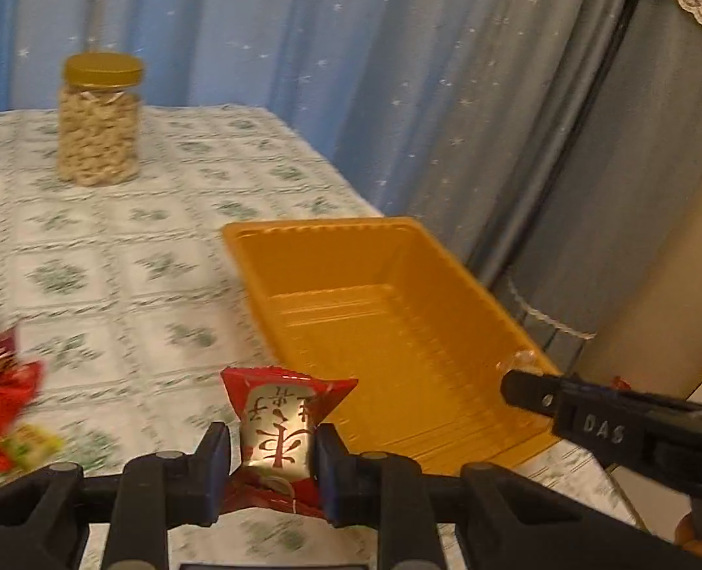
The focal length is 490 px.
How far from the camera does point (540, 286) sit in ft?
4.42

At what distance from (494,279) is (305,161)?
997 millimetres

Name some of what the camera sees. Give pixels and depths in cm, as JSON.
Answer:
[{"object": "red packet", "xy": [281, 425], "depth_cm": 13.9}]

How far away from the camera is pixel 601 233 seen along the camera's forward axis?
1.20m

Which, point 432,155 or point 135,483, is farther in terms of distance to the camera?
point 432,155

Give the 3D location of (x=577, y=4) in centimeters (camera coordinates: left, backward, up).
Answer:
(-62.5, -103.4, 73.6)

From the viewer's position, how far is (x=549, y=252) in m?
1.32

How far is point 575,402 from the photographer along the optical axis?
173 mm

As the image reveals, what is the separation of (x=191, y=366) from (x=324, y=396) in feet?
0.73

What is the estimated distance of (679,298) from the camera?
52.47 inches

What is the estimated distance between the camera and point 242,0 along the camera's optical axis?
725 mm

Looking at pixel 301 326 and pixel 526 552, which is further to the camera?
pixel 301 326

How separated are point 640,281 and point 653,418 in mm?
1418

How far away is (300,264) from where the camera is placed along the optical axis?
440 mm

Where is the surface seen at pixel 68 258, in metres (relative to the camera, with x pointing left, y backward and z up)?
(0.251, -0.385, 0.027)

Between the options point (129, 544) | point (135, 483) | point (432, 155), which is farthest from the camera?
point (432, 155)

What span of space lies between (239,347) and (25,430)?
0.18m

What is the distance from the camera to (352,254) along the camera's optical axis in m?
0.47
